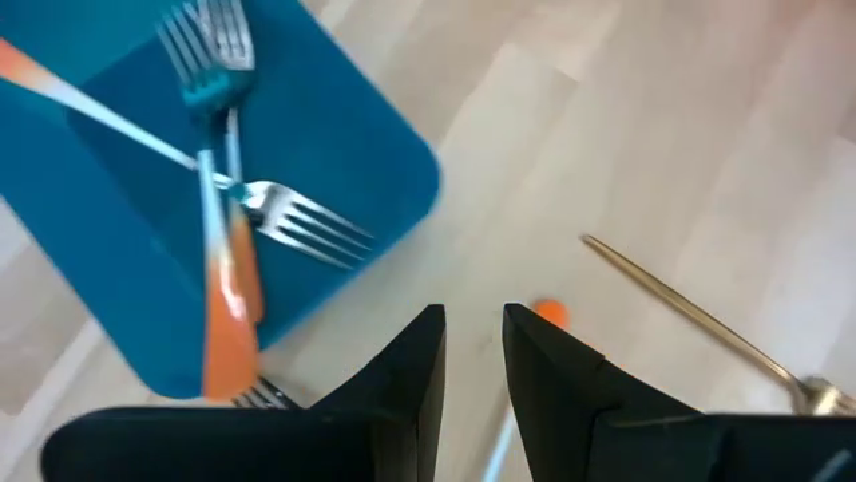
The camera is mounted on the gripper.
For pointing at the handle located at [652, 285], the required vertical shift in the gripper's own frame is down.
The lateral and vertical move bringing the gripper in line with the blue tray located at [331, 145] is 6.3cm to the left and 2.8cm up.
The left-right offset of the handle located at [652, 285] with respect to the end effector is 10.4cm to the right.
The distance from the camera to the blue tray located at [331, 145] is 22.4cm.
